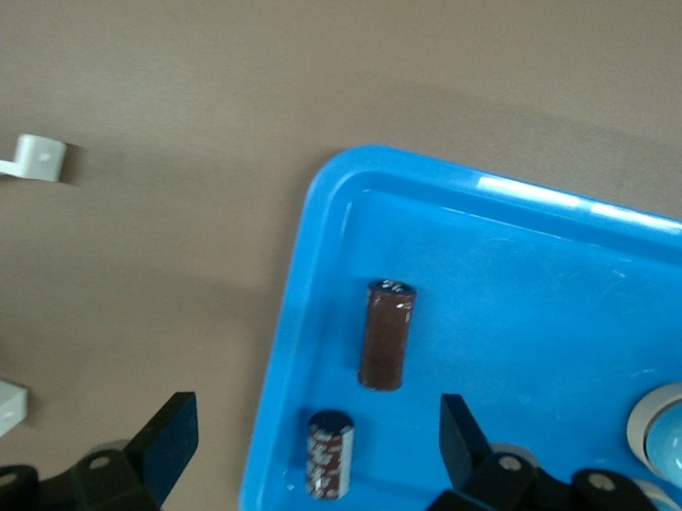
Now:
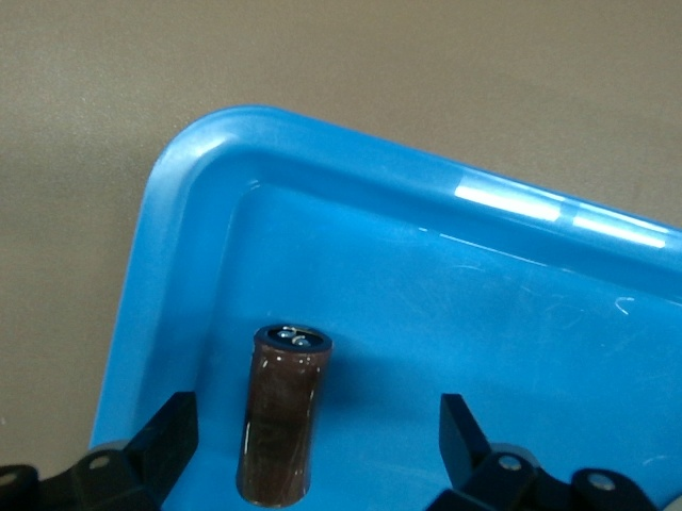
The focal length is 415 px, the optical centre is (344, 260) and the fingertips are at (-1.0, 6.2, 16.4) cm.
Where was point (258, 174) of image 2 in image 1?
[369, 184]
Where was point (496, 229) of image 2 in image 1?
[521, 214]
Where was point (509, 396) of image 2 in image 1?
[533, 324]
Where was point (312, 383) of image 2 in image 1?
[406, 314]
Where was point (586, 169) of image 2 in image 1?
[584, 171]
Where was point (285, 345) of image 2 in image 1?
[388, 291]
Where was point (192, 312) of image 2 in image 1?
[328, 272]
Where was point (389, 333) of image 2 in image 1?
[451, 284]
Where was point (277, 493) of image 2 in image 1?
[385, 381]
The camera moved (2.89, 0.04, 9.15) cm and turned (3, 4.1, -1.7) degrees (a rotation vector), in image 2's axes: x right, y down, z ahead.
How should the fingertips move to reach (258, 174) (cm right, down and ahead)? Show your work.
Same point in image 1: (369, 184)
Lens distortion: small
Without the rotation = (369, 184) rotated by (-3, -4.1, 1.7) degrees = (341, 207)
Parallax in x = 341 − 258 = 83 px
Pixels from centre = 341 − 344 = -3 px
Depth = (focal length × move right − pixels from centre × move ahead) / parallax = (415 × 2.89 − (-3) × 9.15) / 83 = (1199.35 − (-27.45)) / 83 = 1226.8 / 83 = 14.8 cm
Right of the camera = (x − centre x) × depth / focal length = (258 − 344) × 14.8 / 415 = -3.1 cm
Down from the camera = (y − centre y) × depth / focal length = (174 − 260) × 14.8 / 415 = -3.1 cm
From the fingertips = (right, down, depth) − fingertips = (-3.1, -3.1, 14.8) − (-1.0, 6.2, 16.4) = (-2.1, -9.3, -1.6) cm
Between the fingers? no
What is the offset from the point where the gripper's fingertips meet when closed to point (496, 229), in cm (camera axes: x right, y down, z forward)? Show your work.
Same point in image 1: (521, 214)
Lens distortion: small
Without the rotation = (521, 214) rotated by (-3, -4.1, 1.7) degrees = (487, 242)
Parallax in y = 242 − 229 = 13 px
Pixels from centre = 242 − 260 = -18 px
Depth = (focal length × move down − pixels from centre × move ahead) / parallax = (415 × 0.04 − (-18) × 9.15) / 13 = (16.6 − (-164.7)) / 13 = 181.3 / 13 = 13.9 cm
Right of the camera = (x − centre x) × depth / focal length = (496 − 344) × 13.9 / 415 = 5.1 cm
Down from the camera = (y − centre y) × depth / focal length = (229 − 260) × 13.9 / 415 = -1.0 cm
From the fingertips = (right, down, depth) − fingertips = (5.1, -1.0, 13.9) − (-1.0, 6.2, 16.4) = (6.1, -7.2, -2.5) cm
Between the fingers? no
